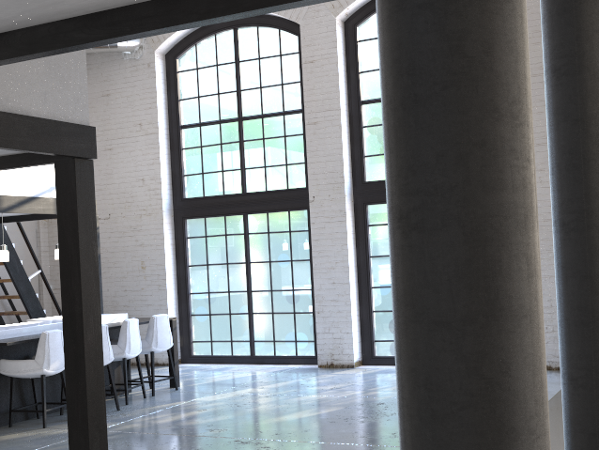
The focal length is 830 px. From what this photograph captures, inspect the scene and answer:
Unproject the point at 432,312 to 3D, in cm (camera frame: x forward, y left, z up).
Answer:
(272, -44, -29)

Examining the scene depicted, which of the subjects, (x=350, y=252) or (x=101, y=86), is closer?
(x=350, y=252)

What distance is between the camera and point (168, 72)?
12.9 m

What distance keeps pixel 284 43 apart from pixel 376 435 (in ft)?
22.2

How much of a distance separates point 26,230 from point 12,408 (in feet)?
18.0

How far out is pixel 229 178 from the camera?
12.5m

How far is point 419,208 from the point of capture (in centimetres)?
275

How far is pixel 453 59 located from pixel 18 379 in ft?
23.6

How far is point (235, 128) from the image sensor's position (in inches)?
490

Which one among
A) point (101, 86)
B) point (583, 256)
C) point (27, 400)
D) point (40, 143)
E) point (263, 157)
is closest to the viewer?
point (40, 143)

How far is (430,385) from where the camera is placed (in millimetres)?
2729

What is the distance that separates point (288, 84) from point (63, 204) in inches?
291

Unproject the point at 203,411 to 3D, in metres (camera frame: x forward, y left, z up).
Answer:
(8.64, 0.99, -1.93)

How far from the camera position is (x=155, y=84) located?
12.7m

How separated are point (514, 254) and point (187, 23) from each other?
1.27 m

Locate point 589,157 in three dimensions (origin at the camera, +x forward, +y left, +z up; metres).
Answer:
(5.44, -1.92, 0.45)

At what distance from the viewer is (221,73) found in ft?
41.2

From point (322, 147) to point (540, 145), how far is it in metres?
2.96

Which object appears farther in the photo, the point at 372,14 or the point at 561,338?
the point at 372,14

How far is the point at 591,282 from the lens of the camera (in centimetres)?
542

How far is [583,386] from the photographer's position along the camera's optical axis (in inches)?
215

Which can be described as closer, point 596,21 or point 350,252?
point 596,21

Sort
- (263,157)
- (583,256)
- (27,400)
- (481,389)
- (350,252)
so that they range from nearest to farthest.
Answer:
(481,389) < (583,256) < (27,400) < (350,252) < (263,157)
